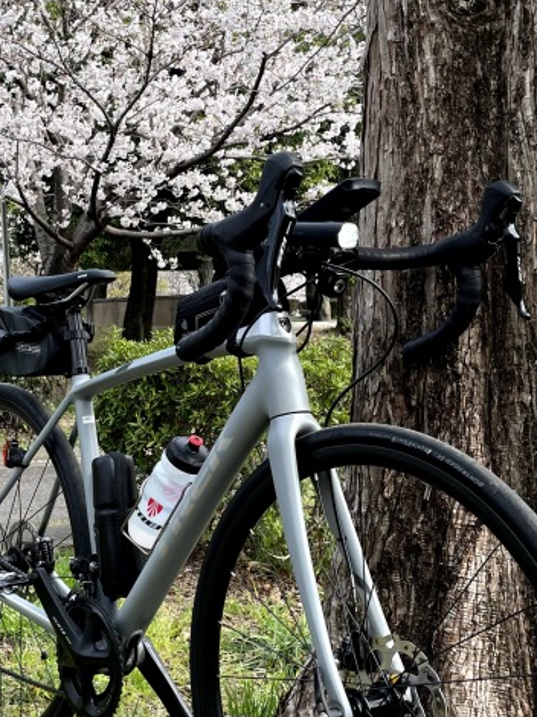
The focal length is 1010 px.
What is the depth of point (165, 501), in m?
2.039
